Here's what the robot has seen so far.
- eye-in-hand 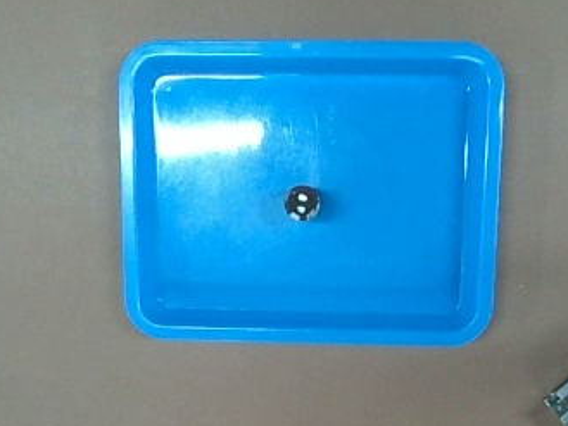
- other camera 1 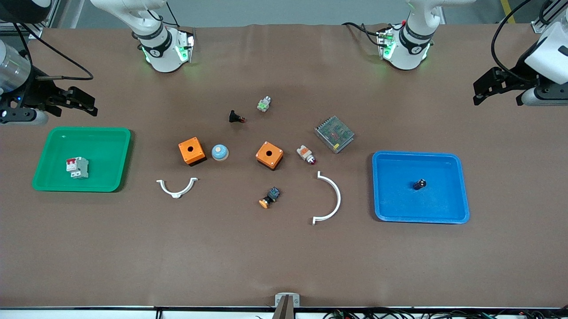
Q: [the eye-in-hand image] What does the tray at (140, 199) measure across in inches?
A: Close to 13 inches.
